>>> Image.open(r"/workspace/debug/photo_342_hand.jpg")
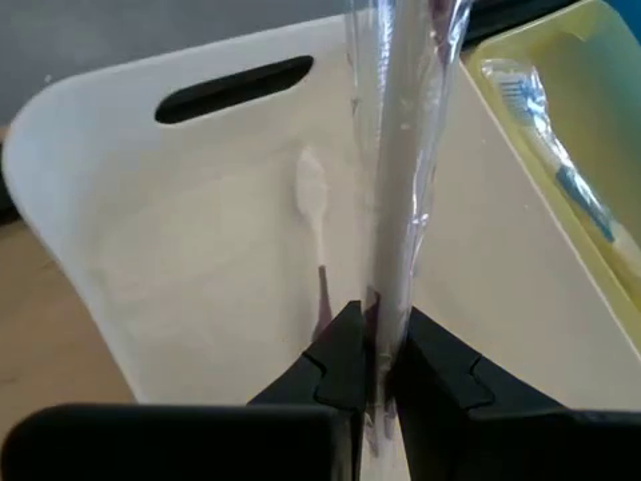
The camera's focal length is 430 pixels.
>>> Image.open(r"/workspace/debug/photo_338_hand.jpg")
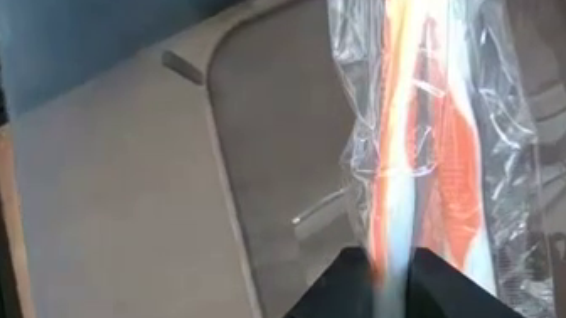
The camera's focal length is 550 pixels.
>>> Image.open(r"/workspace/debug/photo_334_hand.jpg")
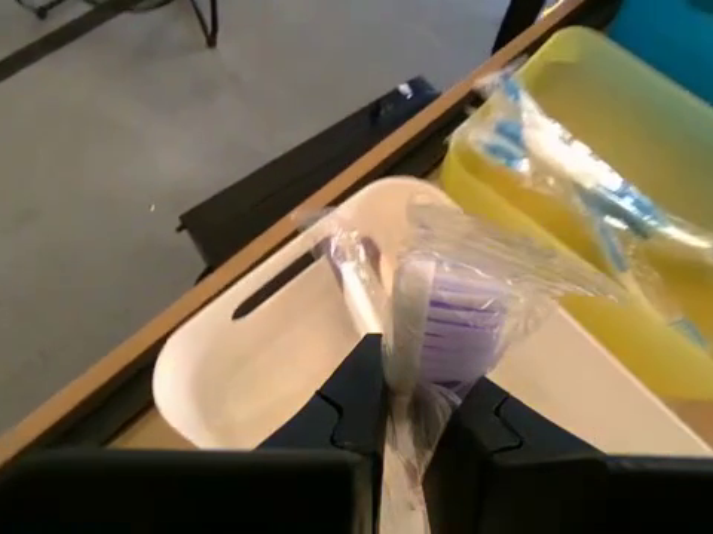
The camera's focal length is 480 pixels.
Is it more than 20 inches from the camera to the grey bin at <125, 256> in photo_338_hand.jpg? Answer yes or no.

no

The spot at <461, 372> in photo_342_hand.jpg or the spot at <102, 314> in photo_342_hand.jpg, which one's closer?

spot at <461, 372> in photo_342_hand.jpg

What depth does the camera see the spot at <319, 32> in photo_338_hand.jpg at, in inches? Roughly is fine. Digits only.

7

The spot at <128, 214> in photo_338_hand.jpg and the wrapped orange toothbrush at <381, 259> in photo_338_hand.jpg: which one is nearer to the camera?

wrapped orange toothbrush at <381, 259> in photo_338_hand.jpg

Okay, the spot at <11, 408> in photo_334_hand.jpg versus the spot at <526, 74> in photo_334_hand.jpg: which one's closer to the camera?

spot at <526, 74> in photo_334_hand.jpg

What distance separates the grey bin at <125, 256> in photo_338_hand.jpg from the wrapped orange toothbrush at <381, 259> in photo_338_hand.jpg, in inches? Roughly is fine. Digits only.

5

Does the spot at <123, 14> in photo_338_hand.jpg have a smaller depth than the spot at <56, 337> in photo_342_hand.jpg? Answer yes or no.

no

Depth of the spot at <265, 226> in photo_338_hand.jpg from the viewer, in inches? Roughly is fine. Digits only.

7

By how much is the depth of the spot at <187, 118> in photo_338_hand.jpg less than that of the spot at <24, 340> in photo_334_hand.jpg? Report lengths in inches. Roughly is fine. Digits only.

34

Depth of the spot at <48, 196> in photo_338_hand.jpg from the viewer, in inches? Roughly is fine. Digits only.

8

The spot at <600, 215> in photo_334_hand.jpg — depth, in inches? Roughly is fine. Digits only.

10

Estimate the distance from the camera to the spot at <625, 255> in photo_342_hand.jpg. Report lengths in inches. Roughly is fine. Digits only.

9

